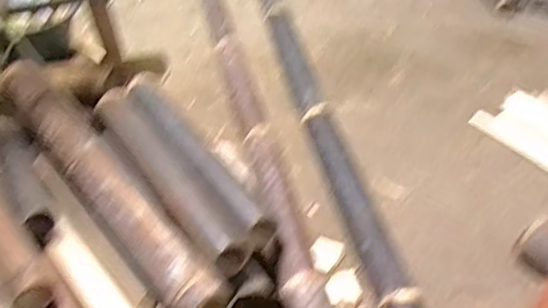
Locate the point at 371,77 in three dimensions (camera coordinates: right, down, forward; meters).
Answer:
(0.253, -0.200, 1.457)

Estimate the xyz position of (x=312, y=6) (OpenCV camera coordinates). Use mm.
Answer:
(114, -445, 1680)

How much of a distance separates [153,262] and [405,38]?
105.2 centimetres

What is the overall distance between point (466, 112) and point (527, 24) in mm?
465

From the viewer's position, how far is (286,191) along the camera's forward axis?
41.76 inches

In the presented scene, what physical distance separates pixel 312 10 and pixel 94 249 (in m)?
1.037

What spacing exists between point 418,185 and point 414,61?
1.548 ft

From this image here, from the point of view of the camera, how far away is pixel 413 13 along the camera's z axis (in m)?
1.692

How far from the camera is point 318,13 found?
1653mm

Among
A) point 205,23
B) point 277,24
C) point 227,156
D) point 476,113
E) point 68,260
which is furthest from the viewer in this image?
point 205,23

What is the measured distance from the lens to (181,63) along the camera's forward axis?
1.538 metres

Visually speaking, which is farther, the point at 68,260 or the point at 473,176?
the point at 473,176

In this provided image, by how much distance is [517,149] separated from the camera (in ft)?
4.164

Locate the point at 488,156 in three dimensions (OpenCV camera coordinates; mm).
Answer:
(481, 5, 1252)

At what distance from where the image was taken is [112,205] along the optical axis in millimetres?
946

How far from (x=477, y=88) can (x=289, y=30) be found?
507mm

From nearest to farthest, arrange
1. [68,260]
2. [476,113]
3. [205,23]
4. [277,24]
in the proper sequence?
[68,260] → [476,113] → [277,24] → [205,23]

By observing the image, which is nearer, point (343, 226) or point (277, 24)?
point (343, 226)

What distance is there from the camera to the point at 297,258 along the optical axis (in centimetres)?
95.2

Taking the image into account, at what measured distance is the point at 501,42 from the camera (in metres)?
1.572

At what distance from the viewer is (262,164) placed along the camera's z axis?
3.695 feet

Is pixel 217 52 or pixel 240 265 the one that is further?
pixel 217 52

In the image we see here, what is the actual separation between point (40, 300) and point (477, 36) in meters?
1.324
